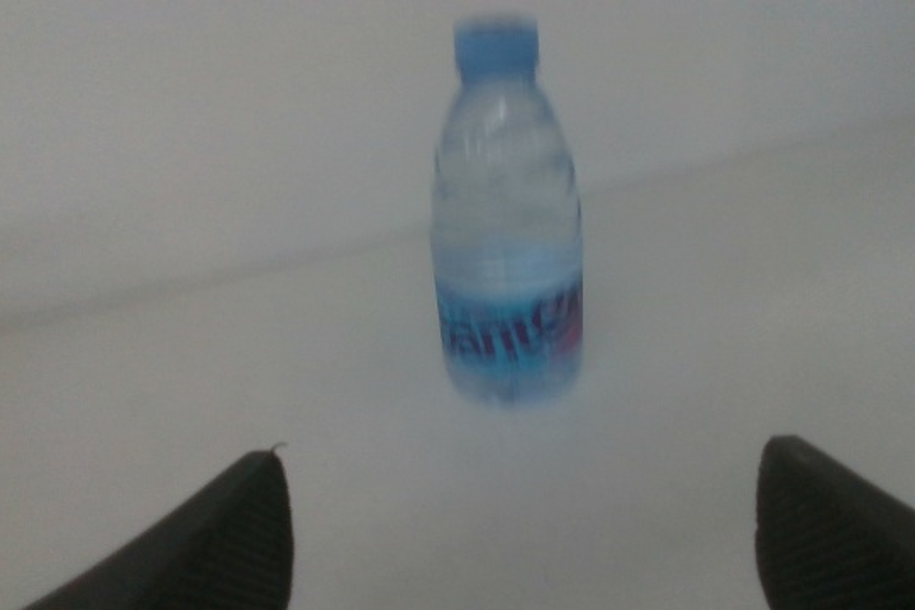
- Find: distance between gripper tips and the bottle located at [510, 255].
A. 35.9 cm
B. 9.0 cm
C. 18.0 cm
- C
